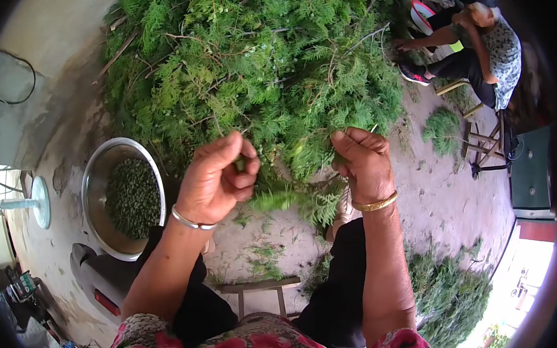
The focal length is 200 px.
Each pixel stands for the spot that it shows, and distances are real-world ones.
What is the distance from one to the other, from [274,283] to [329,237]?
271 millimetres

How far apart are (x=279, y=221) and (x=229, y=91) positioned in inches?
18.60

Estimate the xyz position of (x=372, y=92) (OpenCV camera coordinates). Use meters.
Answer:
(0.370, -0.312, 0.647)

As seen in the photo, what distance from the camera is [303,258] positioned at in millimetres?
697

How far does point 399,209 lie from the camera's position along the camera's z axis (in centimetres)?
72.2

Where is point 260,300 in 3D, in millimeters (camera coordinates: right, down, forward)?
(-61, 499, 650)

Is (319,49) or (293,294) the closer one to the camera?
(319,49)

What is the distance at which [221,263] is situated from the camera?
67.5 cm

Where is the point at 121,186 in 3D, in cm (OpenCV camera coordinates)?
(-65.6, 5.7, 62.3)

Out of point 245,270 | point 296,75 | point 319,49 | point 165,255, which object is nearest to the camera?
point 165,255

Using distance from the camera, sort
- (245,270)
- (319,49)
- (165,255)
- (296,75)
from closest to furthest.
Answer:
(165,255) < (319,49) < (296,75) < (245,270)

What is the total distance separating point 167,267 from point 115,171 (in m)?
0.726

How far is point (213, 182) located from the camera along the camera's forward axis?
0.209m

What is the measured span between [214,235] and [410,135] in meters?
0.941

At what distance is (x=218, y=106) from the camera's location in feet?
1.896

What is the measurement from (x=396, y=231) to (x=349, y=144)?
12.7 centimetres

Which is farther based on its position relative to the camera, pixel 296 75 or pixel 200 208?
pixel 296 75

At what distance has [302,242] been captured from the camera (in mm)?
700

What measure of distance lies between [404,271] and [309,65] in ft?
1.981

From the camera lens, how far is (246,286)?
66.0 centimetres

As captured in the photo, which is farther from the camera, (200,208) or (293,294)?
(293,294)

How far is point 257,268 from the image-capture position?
68.1cm

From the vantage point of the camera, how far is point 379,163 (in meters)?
0.200
